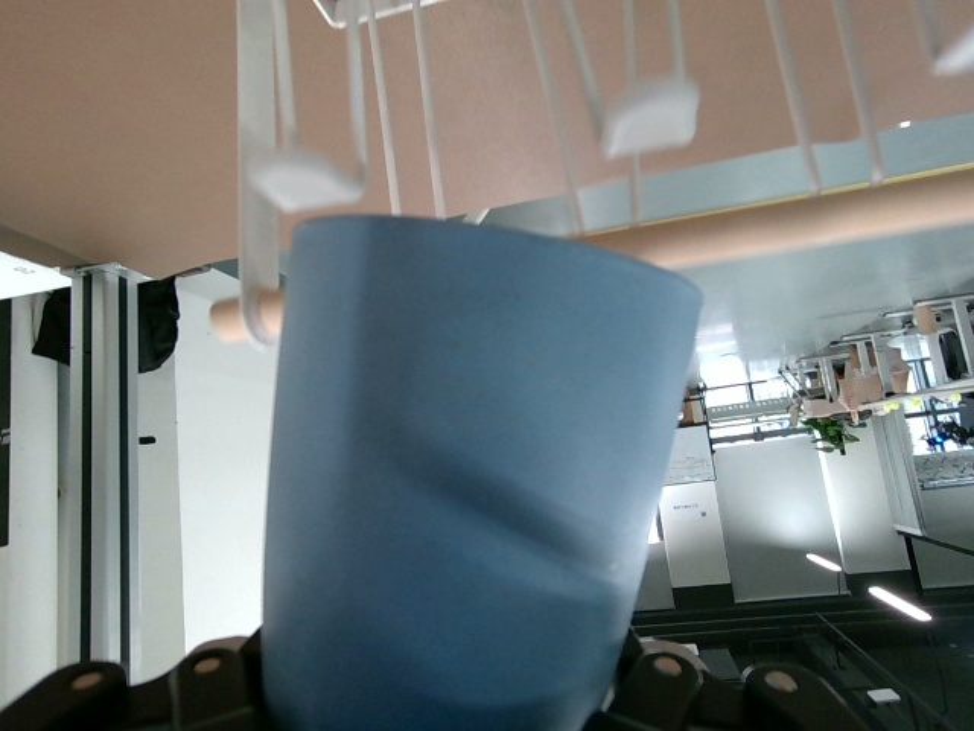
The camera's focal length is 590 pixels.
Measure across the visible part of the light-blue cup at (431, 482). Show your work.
Real size: about 6.1 cm
Edges: (271, 465), (655, 507)
Apparent size = sqrt((655 - 271)^2 + (507 - 465)^2) = 386 px
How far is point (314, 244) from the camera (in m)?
0.08
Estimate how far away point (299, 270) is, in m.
0.09
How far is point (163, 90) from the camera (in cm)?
32.0
